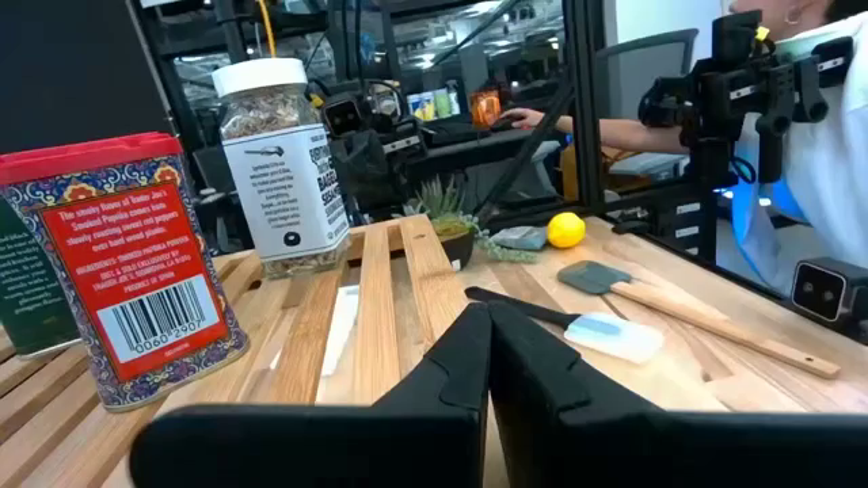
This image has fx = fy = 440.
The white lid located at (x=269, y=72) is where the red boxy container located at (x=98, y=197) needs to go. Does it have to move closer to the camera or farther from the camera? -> farther
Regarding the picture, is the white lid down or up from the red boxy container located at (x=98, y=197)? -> up
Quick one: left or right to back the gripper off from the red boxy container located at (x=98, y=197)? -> right
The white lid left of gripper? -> Yes
